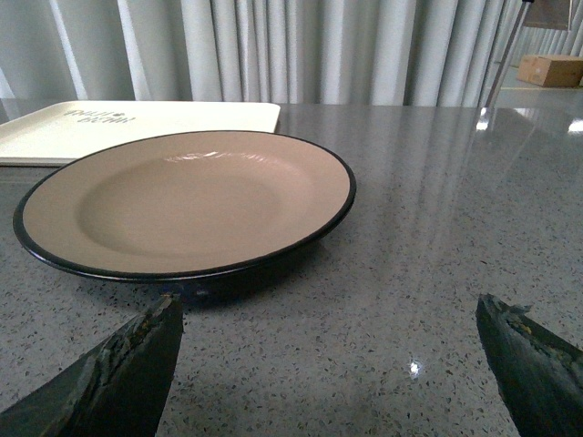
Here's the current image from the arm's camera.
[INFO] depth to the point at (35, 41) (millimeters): 680
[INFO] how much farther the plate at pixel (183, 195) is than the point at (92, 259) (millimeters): 119
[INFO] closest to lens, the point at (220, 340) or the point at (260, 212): point at (220, 340)
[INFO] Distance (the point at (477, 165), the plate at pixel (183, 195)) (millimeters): 336
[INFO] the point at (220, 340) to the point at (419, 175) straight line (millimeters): 293
